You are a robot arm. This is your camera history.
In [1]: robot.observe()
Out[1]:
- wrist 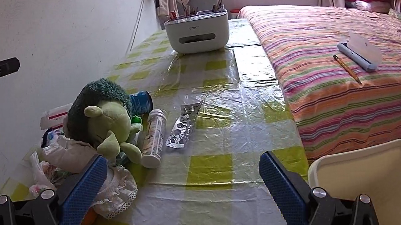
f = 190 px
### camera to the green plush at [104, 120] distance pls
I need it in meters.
0.220 m.

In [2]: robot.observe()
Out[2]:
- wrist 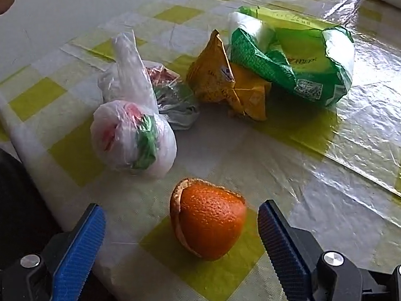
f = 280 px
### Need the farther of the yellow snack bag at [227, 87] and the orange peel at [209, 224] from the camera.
The yellow snack bag.

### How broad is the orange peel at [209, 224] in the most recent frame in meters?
0.035 m.

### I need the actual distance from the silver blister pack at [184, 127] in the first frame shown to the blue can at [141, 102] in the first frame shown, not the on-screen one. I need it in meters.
0.100 m.

